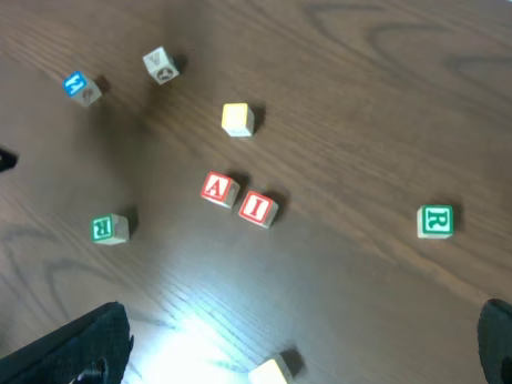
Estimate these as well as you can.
<question>Would pulling the green cube @ <108, 226> toward the pale block @ <238, 115> mean dragging it to the left in the image?</question>
<answer>no</answer>
<question>Suppose the image is a map with north at the bottom. Is the pale block @ <238, 115> north of the green cube @ <108, 226>?</question>
<answer>no</answer>
<question>Numbering the items starting from the image's right edge, which gets number 1, the pale block @ <238, 115> or the green cube @ <108, 226>?</question>
<answer>the pale block</answer>
